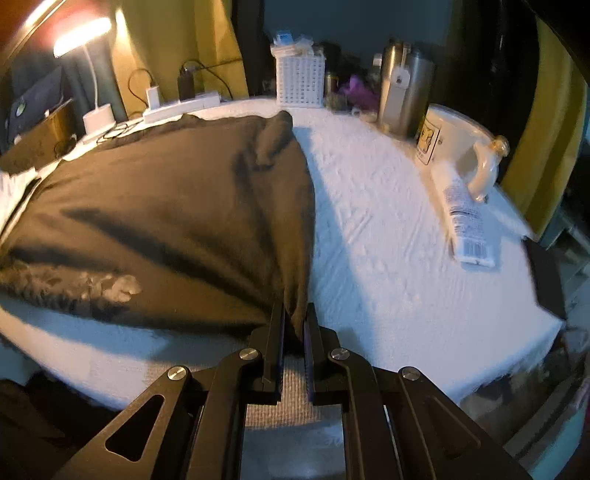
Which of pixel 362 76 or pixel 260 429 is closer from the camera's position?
pixel 260 429

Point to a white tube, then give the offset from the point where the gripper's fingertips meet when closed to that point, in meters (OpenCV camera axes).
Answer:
[464, 218], offset (0.155, -0.069, 0.033)

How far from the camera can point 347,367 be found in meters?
0.072

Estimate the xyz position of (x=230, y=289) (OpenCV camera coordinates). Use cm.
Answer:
(-3.7, 2.1, 13.3)

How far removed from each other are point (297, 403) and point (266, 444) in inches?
1.12

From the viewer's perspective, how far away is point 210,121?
0.997 feet

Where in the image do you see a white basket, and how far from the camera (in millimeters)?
[300,79], 349 millimeters

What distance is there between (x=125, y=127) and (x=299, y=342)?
598mm

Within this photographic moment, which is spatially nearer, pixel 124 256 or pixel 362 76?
pixel 124 256

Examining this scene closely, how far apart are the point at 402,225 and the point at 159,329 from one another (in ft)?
0.663

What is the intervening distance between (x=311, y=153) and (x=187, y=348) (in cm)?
24.1

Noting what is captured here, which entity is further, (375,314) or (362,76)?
(362,76)

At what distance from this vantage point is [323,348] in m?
0.085

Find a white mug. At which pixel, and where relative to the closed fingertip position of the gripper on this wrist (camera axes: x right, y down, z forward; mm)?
(456, 147), offset (182, -156, 56)

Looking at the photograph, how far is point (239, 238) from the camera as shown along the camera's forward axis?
154mm

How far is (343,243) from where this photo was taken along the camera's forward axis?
166 mm

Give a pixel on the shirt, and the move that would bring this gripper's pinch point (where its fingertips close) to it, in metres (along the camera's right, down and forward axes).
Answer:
(166, 206), offset (-0.114, -0.079, 0.050)

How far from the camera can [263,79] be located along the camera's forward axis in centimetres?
41.1

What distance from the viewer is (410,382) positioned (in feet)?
0.200

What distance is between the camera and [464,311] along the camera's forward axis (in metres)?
0.128

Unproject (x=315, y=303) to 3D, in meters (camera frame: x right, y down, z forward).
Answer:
(0.014, 0.030, 0.137)

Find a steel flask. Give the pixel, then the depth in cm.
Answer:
[405, 92], 23.4 cm
